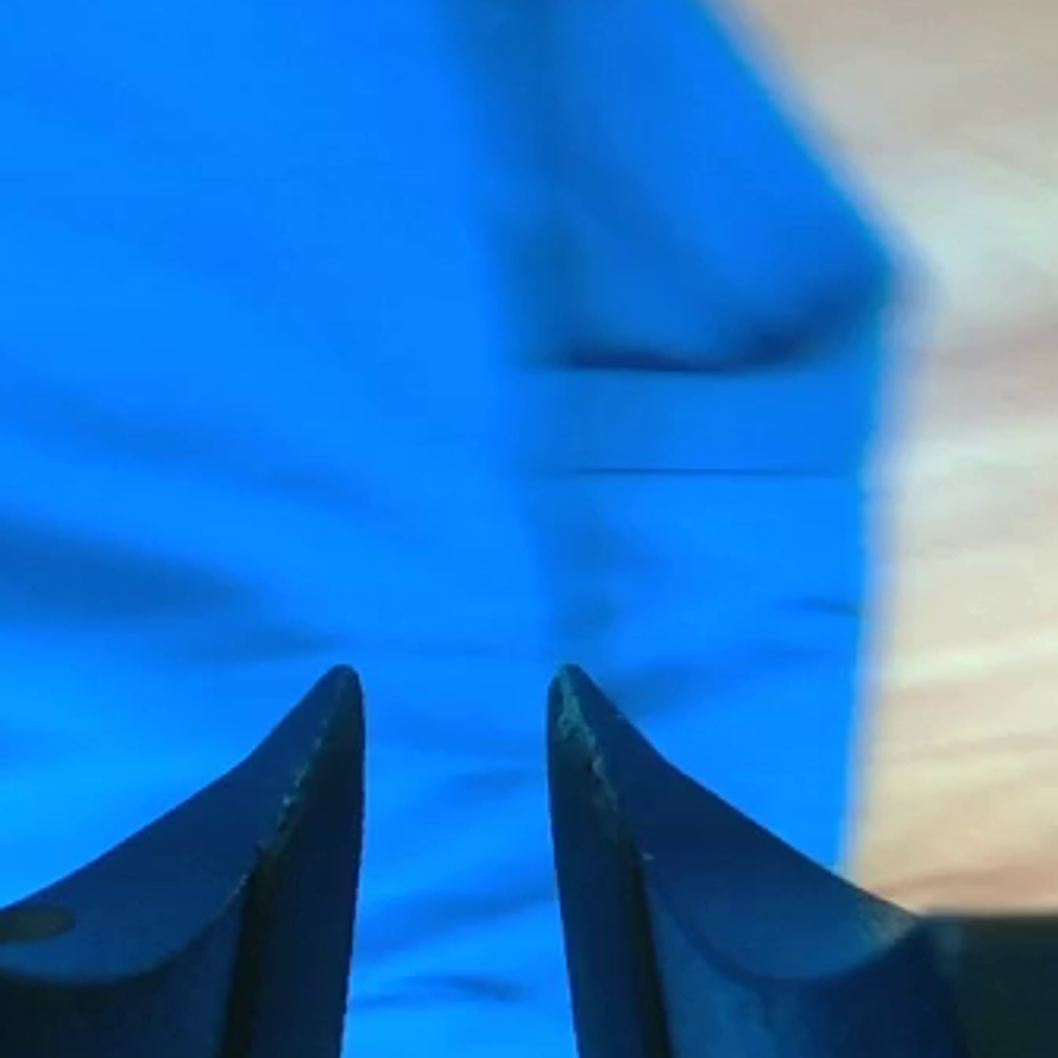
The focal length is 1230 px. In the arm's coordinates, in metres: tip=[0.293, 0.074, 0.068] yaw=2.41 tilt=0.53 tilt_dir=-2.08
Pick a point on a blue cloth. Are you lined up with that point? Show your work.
Blue cloth: at (105, 262)
Spot straight below the gripper: (496, 571)
Error right in the picture ≈ -0.059 m
Error up in the picture ≈ 0.048 m
Picture right, in the arm's axes = (cos(yaw), sin(yaw)) = (cos(2.41), sin(2.41)) = (-0.744, 0.668)
Picture up, in the arm's axes = (-sin(yaw), cos(yaw)) = (-0.668, -0.744)
Move = error right * picture right + error up * picture up = -0.059 * (-0.744, 0.668) + 0.048 * (-0.668, -0.744) = (0.012, -0.075) m
Goal = tip + move = (0.293, 0.074) + (0.012, -0.075) = (0.305, -0.001) m
Distance to move = sqrt(0.012^2 + (-0.075)^2) = 0.076 m
Lined up (within 0.02 m)? 0.076 >= 0.02, so no
